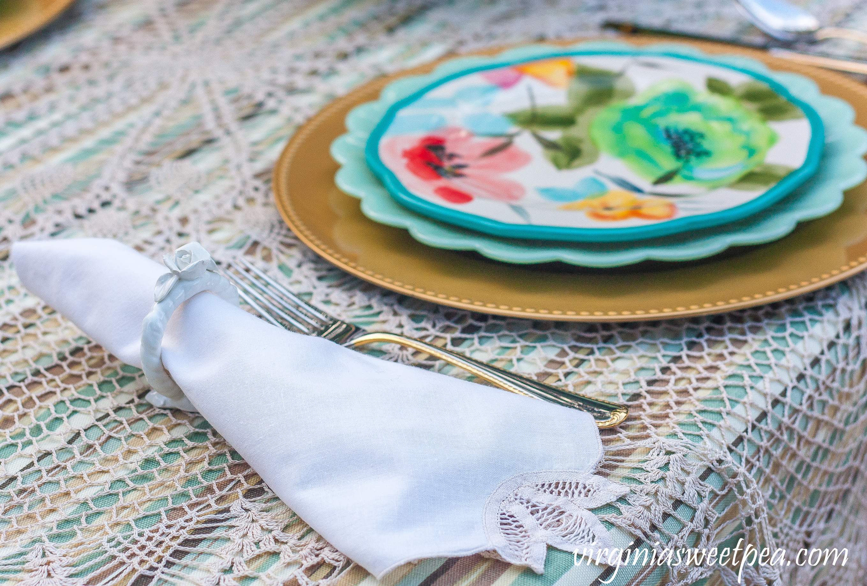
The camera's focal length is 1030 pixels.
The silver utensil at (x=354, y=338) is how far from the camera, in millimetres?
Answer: 436 mm
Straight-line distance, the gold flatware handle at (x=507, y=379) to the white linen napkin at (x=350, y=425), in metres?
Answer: 0.076 m
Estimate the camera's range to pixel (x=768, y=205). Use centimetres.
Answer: 45.8 cm
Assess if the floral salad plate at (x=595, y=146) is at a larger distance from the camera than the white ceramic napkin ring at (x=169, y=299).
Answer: yes
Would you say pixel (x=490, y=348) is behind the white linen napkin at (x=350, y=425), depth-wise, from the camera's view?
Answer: yes
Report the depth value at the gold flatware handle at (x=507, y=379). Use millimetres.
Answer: 417 mm
